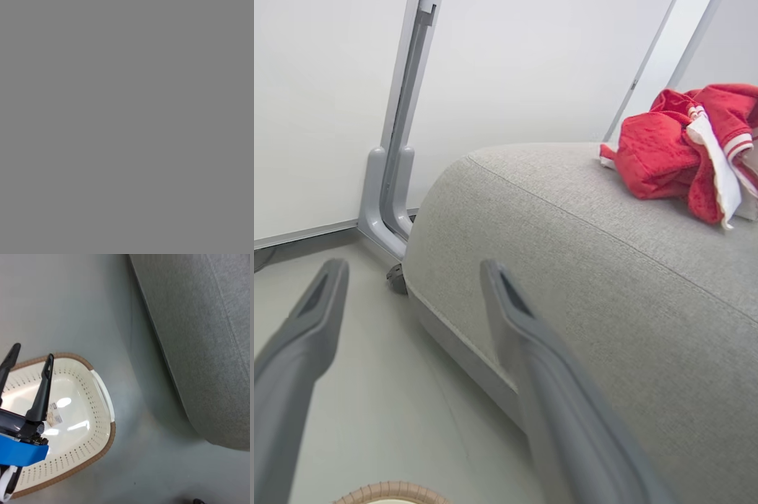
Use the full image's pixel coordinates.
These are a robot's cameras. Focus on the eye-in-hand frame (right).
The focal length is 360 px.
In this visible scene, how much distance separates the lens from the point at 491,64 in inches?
31.16

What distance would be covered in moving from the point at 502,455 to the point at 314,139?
0.570 meters

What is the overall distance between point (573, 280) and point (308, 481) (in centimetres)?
37.8

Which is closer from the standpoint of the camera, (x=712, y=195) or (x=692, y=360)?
(x=692, y=360)

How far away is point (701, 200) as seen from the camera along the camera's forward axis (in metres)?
0.405

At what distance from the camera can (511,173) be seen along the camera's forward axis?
0.446 meters

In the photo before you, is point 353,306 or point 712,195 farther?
point 353,306

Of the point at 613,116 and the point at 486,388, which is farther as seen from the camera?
the point at 613,116

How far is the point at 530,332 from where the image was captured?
77 mm

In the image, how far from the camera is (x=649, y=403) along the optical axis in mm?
355

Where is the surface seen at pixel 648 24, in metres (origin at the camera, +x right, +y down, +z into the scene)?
(0.485, -0.785, 1.300)

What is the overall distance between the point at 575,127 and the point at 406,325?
0.997 meters

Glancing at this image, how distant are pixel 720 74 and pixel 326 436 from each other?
5.094 ft

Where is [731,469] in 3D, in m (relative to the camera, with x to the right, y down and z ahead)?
(0.181, 0.176, 0.325)

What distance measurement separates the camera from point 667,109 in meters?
0.463

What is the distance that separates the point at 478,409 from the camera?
1.797ft

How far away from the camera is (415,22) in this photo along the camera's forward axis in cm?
58.9

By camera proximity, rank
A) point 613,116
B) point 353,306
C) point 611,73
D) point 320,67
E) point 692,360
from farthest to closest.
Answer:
1. point 613,116
2. point 611,73
3. point 353,306
4. point 320,67
5. point 692,360

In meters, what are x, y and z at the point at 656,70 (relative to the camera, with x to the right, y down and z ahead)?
(0.557, -0.683, 1.442)

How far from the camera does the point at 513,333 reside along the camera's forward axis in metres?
0.079

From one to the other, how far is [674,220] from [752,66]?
1.201 meters

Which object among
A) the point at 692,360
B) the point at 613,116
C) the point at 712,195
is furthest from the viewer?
the point at 613,116

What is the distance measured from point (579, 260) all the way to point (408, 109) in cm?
48.9
